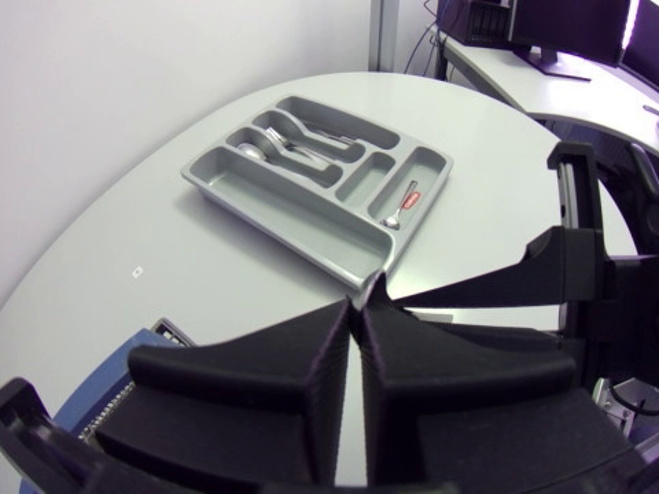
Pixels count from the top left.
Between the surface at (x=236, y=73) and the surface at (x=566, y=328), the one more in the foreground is the surface at (x=566, y=328).
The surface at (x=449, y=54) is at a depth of 39 in.
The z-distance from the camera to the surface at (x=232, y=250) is 17 in.
